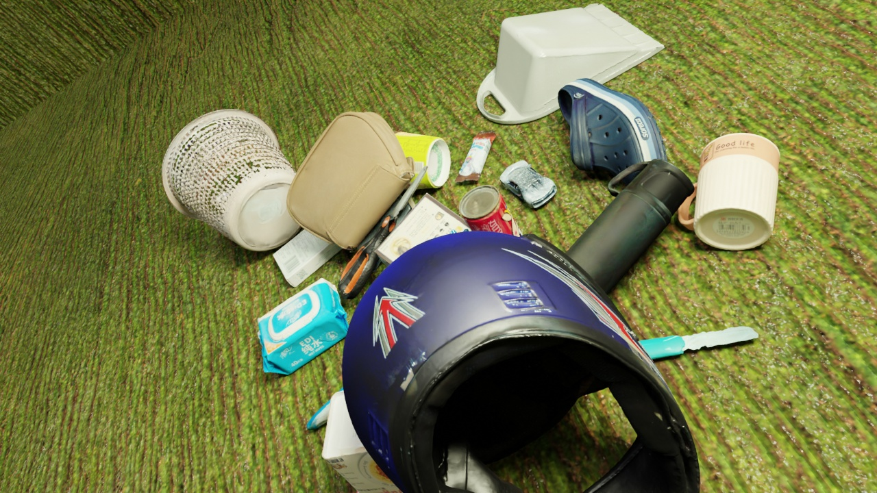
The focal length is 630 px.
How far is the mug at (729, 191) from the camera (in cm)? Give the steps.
Edge pixels: (729, 134), (729, 250)
Actual size ≈ 13.2 cm
Size in pixels = 250 − 134 = 116 px
Depth = focal length × actual size / size in pixels = 630 × 13.2 / 116 = 71.7 cm
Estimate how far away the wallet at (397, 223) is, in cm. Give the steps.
Edge pixels: (410, 199), (375, 271)
Actual size ≈ 12.4 cm
Size in pixels = √((410 − 375)² + (271 − 199)²) = 80 px
Depth = focal length × actual size / size in pixels = 630 × 12.4 / 80 = 97.7 cm
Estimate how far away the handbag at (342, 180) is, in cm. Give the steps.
Edge pixels: (389, 125), (305, 229)
Actual size ≈ 20.2 cm
Size in pixels = √((389 − 305)² + (229 − 125)²) = 134 px
Depth = focal length × actual size / size in pixels = 630 × 20.2 / 134 = 95.0 cm
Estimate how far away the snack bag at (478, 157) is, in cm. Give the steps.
Edge pixels: (488, 131), (466, 181)
Actual size ≈ 8.7 cm
Size in pixels = √((488 − 466)² + (181 − 131)²) = 55 px
Depth = focal length × actual size / size in pixels = 630 × 8.7 / 55 = 99.7 cm
